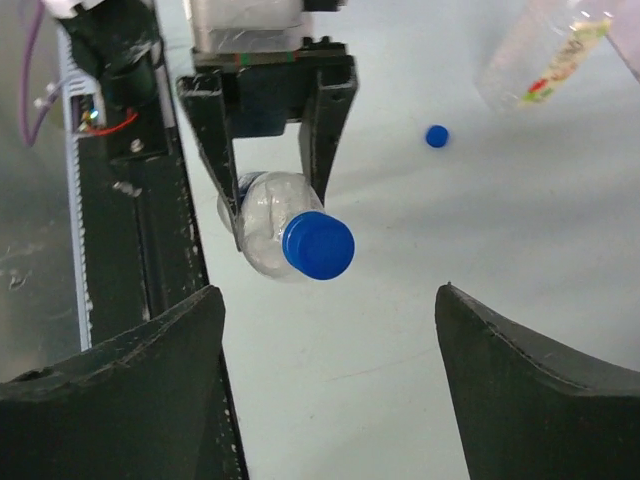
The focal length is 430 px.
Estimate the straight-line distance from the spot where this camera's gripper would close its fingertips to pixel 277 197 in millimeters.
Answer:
106

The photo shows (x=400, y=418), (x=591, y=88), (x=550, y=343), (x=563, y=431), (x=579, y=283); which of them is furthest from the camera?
(x=591, y=88)

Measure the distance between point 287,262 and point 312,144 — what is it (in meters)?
0.07

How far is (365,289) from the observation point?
488 millimetres

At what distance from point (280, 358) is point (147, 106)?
0.36 metres

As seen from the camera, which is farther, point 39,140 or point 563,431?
point 39,140

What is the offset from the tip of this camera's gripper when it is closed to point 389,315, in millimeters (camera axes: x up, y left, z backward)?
(-66, -75, -329)

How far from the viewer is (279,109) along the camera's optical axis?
25.5cm

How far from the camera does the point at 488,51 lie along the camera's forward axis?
0.66 metres

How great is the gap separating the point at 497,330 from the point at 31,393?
88 millimetres

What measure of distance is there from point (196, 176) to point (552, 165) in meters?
0.47

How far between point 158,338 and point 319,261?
0.11 meters

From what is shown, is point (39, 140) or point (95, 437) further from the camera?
point (39, 140)

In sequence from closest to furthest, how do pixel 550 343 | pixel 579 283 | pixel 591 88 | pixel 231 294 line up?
pixel 550 343, pixel 231 294, pixel 579 283, pixel 591 88

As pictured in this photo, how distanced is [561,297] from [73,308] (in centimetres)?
54.7

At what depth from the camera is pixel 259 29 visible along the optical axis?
16.2cm

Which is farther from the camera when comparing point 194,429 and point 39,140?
point 39,140

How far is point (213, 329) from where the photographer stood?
135 millimetres

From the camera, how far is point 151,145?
1.750ft

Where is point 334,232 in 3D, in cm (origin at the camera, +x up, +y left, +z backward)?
(0.3, -0.7, -19.7)

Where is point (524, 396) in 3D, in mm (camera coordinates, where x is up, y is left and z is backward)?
(-28, -37, -77)

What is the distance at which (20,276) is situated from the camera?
1.509ft

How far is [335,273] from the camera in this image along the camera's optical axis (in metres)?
0.20

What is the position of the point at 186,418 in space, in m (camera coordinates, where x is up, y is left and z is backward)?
(-0.046, 0.034, -0.111)

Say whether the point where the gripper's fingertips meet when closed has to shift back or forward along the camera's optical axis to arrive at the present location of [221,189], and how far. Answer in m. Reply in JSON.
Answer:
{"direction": "forward", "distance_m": 0.110}

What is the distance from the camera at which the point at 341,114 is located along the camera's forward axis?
236 mm

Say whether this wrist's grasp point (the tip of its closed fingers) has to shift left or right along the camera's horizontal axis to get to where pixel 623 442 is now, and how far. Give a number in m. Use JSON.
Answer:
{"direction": "right", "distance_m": 0.035}
